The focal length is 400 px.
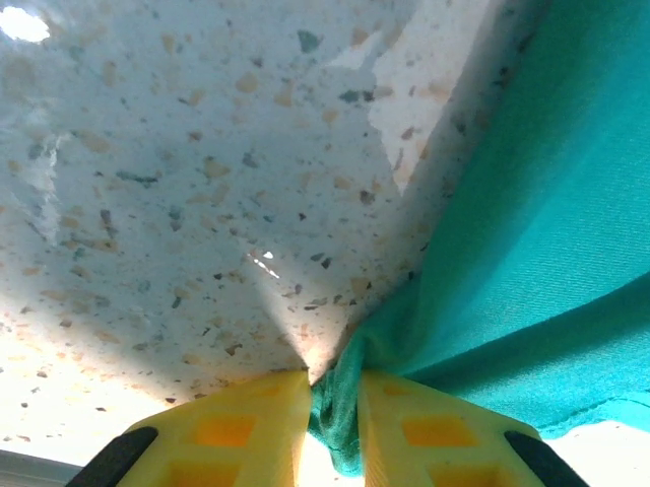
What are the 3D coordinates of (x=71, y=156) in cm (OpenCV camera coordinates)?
(-3.3, -1.1, 5.0)

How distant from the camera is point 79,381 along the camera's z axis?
0.253 feet

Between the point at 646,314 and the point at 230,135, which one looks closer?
the point at 230,135

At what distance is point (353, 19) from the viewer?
0.046 m

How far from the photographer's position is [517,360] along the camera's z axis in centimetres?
8.7

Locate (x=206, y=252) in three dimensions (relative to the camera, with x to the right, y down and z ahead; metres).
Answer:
(-0.019, 0.001, 0.063)

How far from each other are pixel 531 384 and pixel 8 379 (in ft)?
0.358

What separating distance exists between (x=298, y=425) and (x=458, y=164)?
5.8cm

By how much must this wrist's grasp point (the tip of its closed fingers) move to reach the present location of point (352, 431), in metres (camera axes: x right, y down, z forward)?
(0.005, 0.009, -0.003)

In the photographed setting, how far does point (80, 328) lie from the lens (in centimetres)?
6.8

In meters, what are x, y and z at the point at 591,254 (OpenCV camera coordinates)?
(0.050, 0.002, 0.073)

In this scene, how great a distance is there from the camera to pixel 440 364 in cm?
8.7

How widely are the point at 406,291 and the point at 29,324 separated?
0.066 m

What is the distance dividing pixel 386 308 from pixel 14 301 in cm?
6.3

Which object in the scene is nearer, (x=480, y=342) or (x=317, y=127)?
(x=317, y=127)

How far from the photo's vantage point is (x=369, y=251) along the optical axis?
0.223 ft

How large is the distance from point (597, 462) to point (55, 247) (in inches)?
7.84

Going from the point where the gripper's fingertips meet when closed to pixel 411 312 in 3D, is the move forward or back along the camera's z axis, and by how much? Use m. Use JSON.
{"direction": "back", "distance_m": 0.019}

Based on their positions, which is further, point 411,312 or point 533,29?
point 411,312

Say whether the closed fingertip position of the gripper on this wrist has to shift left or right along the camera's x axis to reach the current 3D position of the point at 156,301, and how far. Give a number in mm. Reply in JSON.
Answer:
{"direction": "left", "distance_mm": 30}

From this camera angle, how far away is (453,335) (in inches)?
3.10

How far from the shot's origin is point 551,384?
0.308 feet

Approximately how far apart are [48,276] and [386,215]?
0.054m

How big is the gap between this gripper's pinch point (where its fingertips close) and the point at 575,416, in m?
0.074

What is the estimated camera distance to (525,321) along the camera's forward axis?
0.082 meters
